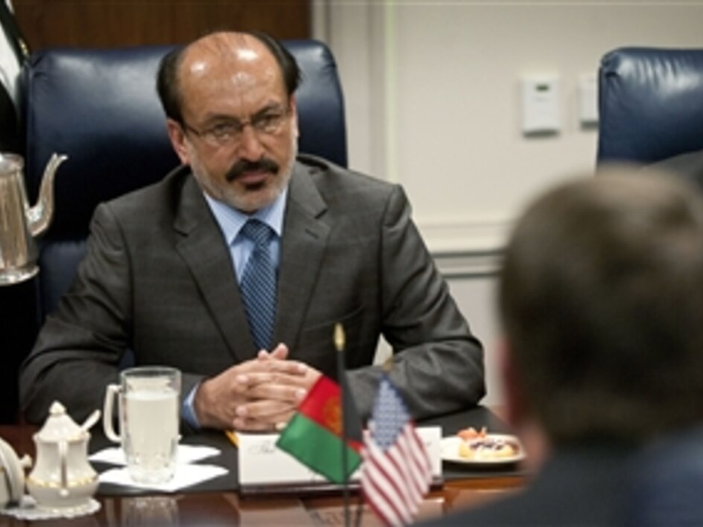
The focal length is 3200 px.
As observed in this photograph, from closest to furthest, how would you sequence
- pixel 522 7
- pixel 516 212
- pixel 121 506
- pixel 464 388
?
1. pixel 516 212
2. pixel 121 506
3. pixel 464 388
4. pixel 522 7

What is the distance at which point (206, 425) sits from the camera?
5.01 meters

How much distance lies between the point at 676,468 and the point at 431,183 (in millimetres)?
6071

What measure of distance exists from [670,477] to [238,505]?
89.1 inches

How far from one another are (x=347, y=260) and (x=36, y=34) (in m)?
2.32

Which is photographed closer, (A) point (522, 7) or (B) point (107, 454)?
(B) point (107, 454)

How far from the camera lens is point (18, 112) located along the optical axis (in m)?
6.46

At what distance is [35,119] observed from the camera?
19.9ft

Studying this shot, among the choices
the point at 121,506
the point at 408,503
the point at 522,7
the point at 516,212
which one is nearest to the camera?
the point at 516,212

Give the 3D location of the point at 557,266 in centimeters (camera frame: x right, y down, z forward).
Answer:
(13, 0, 205)

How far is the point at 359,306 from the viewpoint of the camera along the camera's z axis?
18.9 feet

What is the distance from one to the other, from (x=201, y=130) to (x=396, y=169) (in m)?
2.41

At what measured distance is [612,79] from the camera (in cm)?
638

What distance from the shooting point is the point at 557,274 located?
6.73 ft

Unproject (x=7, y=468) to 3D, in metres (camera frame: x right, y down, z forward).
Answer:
(-0.46, 0.27, 4.25)

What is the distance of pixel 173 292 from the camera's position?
5666 mm

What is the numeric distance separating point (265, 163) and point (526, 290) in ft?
11.6

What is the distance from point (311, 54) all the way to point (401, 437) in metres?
3.02

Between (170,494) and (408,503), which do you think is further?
(170,494)

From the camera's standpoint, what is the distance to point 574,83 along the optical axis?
8075 mm

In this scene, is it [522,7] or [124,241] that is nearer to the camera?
[124,241]

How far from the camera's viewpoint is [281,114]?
18.4 ft

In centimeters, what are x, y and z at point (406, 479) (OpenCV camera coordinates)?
(6, 22, 324)
